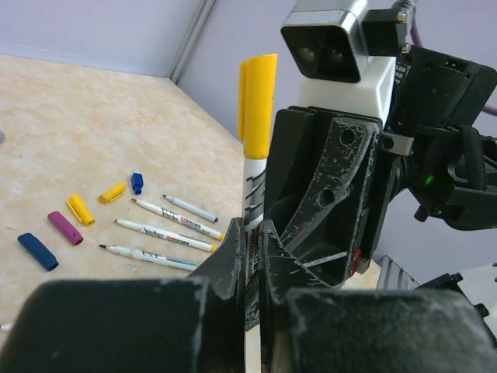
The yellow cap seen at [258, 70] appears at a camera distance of 12 cm.
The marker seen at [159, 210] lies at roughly 40 cm from the camera.
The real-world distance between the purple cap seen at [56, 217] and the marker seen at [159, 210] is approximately 12 cm.
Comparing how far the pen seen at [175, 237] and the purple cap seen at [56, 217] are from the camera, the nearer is the purple cap.
